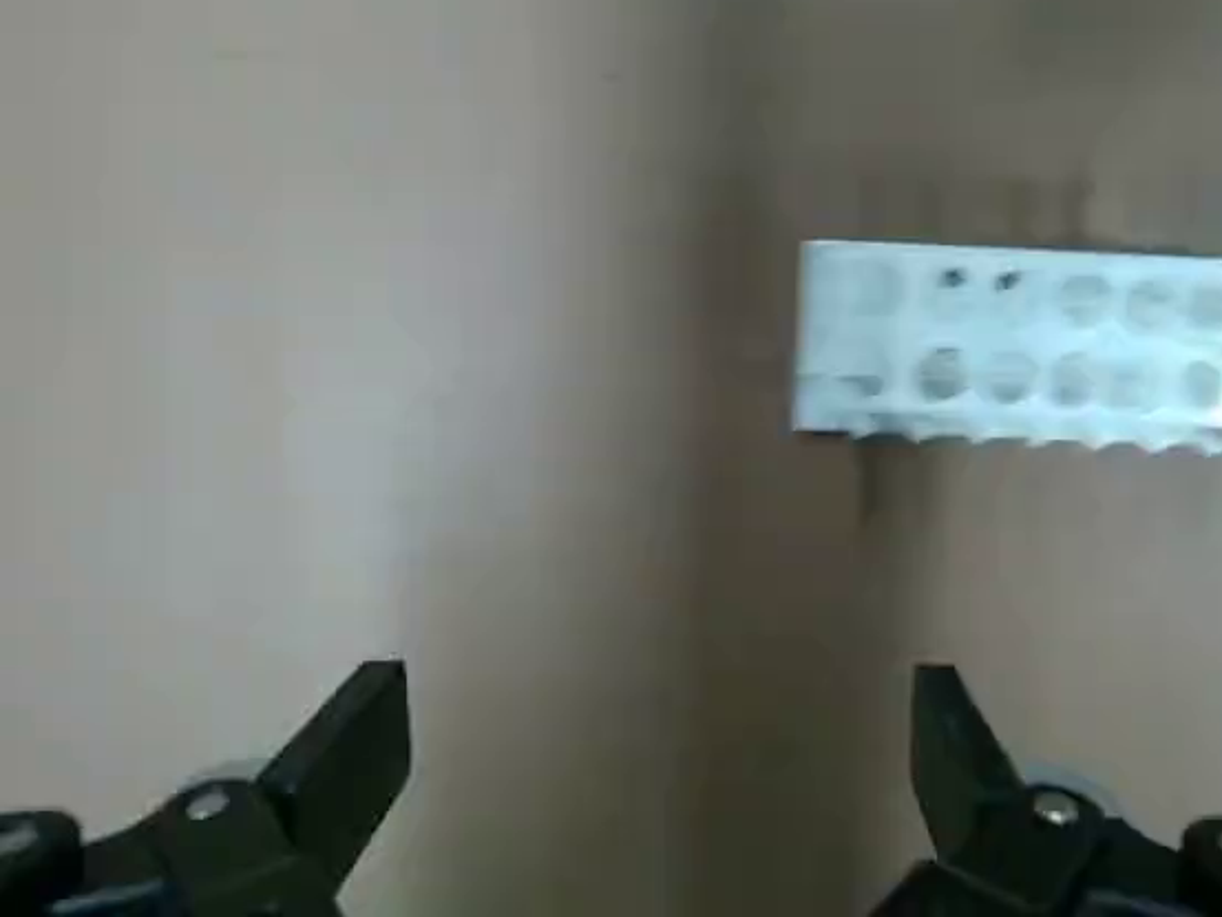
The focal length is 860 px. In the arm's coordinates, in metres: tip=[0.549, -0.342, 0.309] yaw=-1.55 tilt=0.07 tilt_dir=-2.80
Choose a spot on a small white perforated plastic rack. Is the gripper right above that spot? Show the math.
Small white perforated plastic rack: at (980, 343)
Where the gripper would land: (692, 381)
Gap right in the picture ≈ 0.124 m
Gap up in the picture ≈ 0.032 m
Picture right, in the arm's axes = (cos(yaw), sin(yaw)) = (cos(-1.55), sin(-1.55)) = (0.021, -1.000)
Picture up, in the arm's axes = (-sin(yaw), cos(yaw)) = (1.000, 0.021)
Move = gap right × picture right + gap up × picture up = 0.124 × (0.021, -1.000) + 0.032 × (1.000, 0.021) = (0.035, -0.123) m
Target = tip + move = (0.549, -0.342) + (0.035, -0.123) = (0.584, -0.465) m
Distance to move = √(0.035² + (-0.123)²) = 0.128 m
Lined up (within 0.02 m)? 0.128 ≥ 0.02, so no
